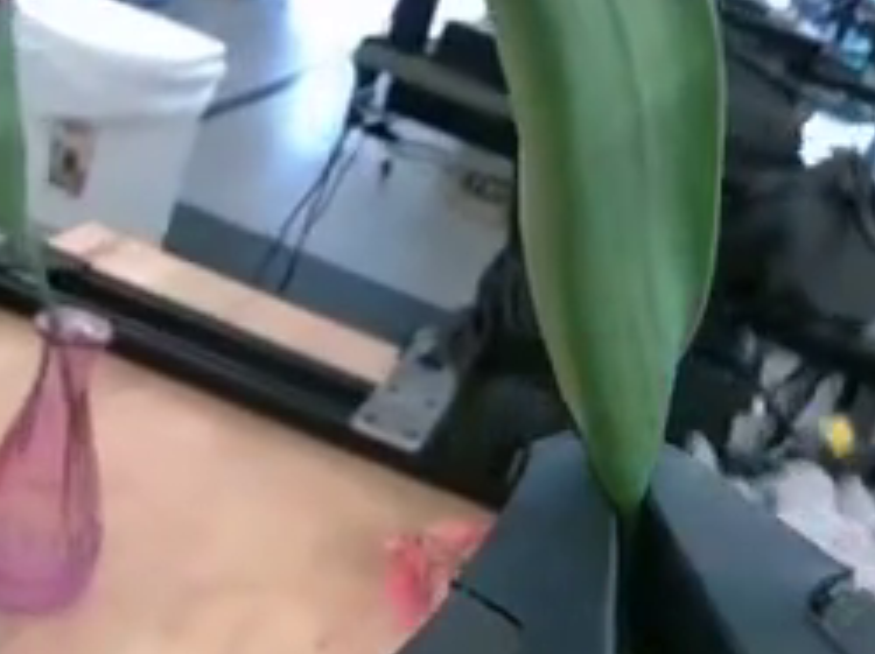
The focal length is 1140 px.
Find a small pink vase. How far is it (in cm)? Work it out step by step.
Position in the image: (26, 536)
Opposite edges: (3, 610), (101, 319)
Apparent size = sqrt((101 - 3)^2 + (610 - 319)^2) = 307 px
Actual size ≈ 15.4 cm
Distance from the camera = focal length * actual size / apparent size = 1140 * 15.4 / 307 = 57.2 cm
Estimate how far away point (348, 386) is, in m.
0.837
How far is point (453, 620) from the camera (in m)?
0.071
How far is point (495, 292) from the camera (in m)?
0.758
